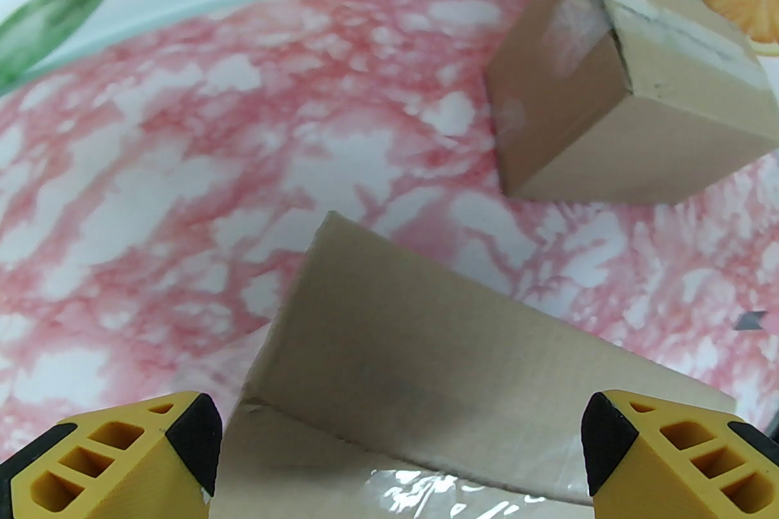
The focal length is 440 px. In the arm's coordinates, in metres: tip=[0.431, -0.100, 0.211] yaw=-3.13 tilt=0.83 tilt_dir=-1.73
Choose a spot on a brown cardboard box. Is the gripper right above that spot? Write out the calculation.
Brown cardboard box: at (625, 94)
Spot straight below the gripper: (358, 397)
Offset right in the image: about 0.140 m
Offset up in the image: about 0.135 m
Image right, in the arm's axes = (cos(yaw), sin(yaw)) = (cos(-3.13), sin(-3.13)) = (-1.000, -0.012)
Image up, in the arm's axes = (-sin(yaw), cos(yaw)) = (0.012, -1.000)
Move = offset right * image right + offset up * image up = 0.140 * (-1.000, -0.012) + 0.135 * (0.012, -1.000) = (-0.138, -0.137) m
Target = tip + move = (0.431, -0.100) + (-0.138, -0.137) = (0.293, -0.237) m
Distance to move = sqrt((-0.138)^2 + (-0.137)^2) = 0.194 m
Lined up (within 0.02 m)? 0.194 >= 0.02, so no
